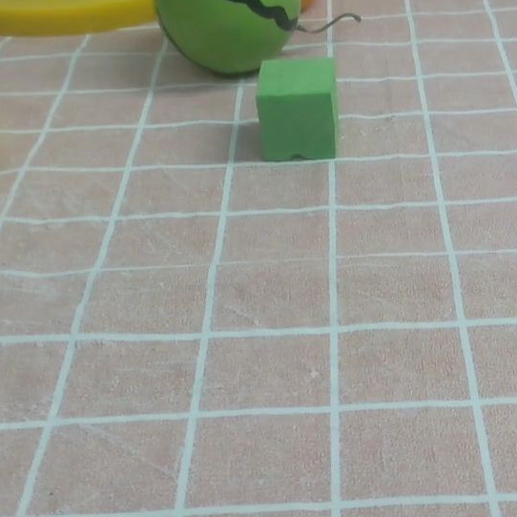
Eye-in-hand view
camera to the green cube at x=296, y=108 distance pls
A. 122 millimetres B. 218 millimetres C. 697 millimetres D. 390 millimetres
D. 390 millimetres

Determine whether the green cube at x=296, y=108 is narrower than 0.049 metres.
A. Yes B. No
A. Yes

